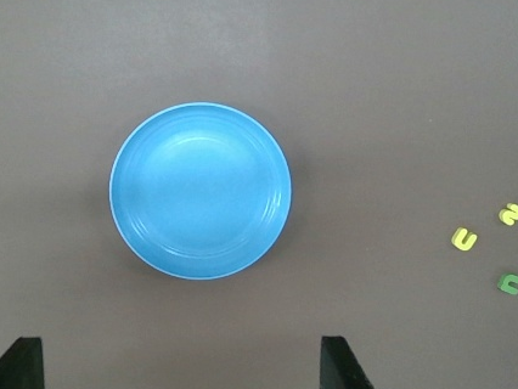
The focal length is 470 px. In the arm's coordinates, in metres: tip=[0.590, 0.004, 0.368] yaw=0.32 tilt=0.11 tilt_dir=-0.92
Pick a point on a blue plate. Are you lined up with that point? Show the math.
Blue plate: at (200, 182)
Spot straight below the gripper: (192, 163)
Gap right in the image ≈ 0.008 m
Gap up in the image ≈ -0.021 m
Image right, in the arm's axes = (cos(yaw), sin(yaw)) = (cos(0.32), sin(0.32)) = (0.949, 0.315)
Image up, in the arm's axes = (-sin(yaw), cos(yaw)) = (-0.315, 0.949)
Move = gap right · image right + gap up · image up = 0.008 · (0.949, 0.315) + (-0.021) · (-0.315, 0.949) = (0.014, -0.017) m
Target = tip + move = (0.590, 0.004) + (0.014, -0.017) = (0.604, -0.013) m
Distance to move = √(0.014² + (-0.017)²) = 0.022 m
Lined up (within 0.02 m)? 0.022 ≥ 0.02, so no
